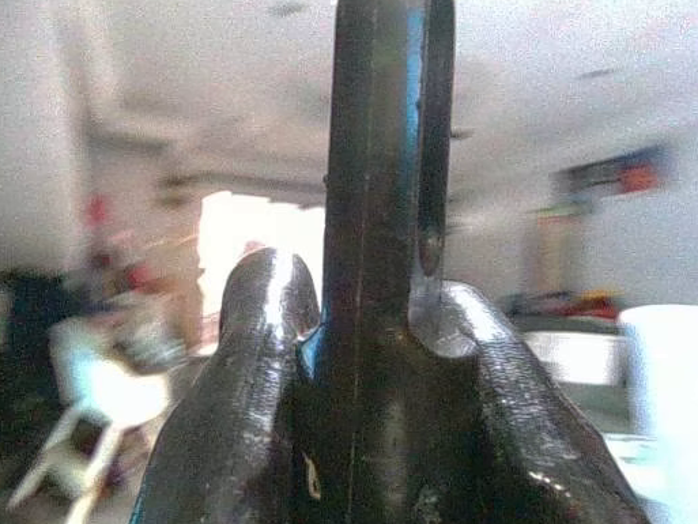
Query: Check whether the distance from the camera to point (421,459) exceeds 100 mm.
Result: No.
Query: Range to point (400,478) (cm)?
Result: 5.8 cm.
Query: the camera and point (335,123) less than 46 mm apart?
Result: No.
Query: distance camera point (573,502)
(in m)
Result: 0.052 m.
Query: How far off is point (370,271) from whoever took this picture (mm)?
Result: 59 mm.
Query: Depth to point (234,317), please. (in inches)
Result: 3.0 in.
